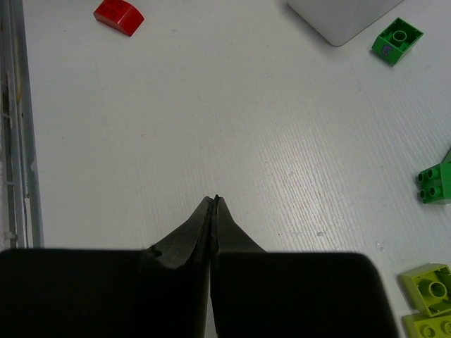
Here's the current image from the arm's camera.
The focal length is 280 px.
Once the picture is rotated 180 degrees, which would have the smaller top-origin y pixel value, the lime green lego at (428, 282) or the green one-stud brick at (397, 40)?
The lime green lego.
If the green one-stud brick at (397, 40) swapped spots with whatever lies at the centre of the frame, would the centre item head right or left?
Right.
